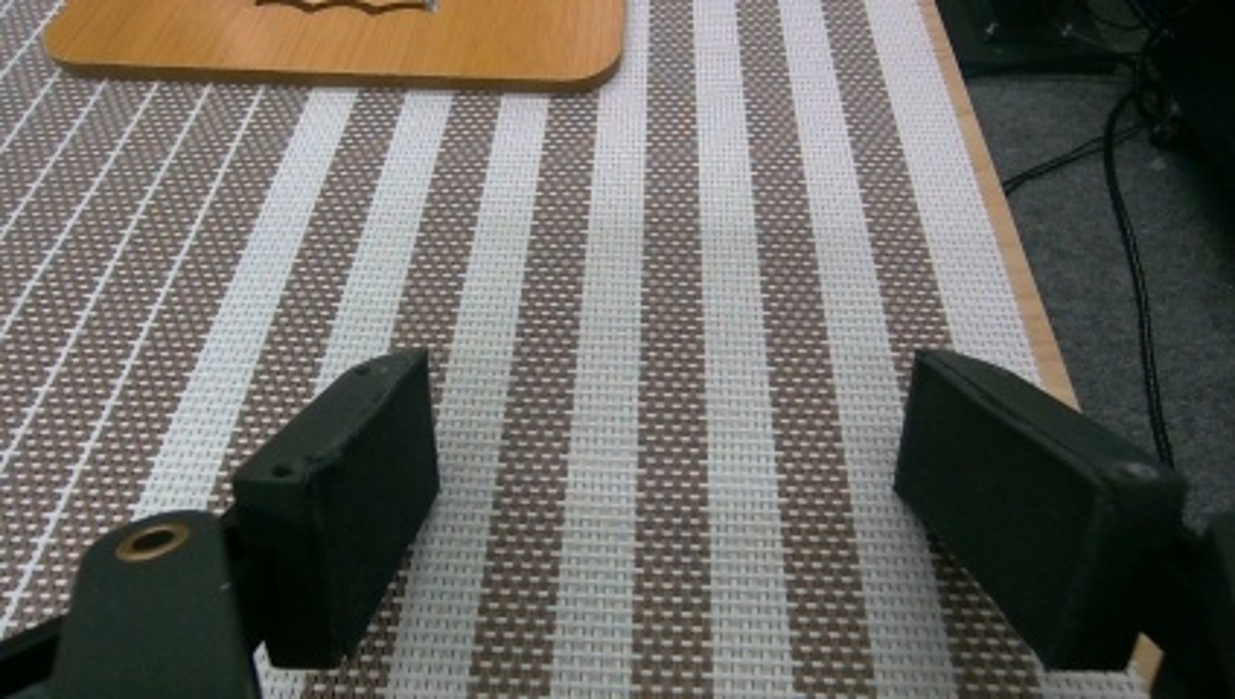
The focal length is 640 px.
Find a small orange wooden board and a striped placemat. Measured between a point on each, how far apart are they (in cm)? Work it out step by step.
Small orange wooden board: at (508, 45), depth ≈ 15.2 cm
Striped placemat: at (671, 254), depth ≈ 12.5 cm
Offset in the image plane ≈ 6.6 cm
Depth offset = 15.2 - 12.5 = 2.7 cm
Straight-line distance = √(offset in the image plane² + depth offset²) = √(6.6² + 2.7²) = 7.1 cm
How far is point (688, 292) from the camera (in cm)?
12.1
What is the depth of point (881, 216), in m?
0.130
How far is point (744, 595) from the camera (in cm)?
9.4
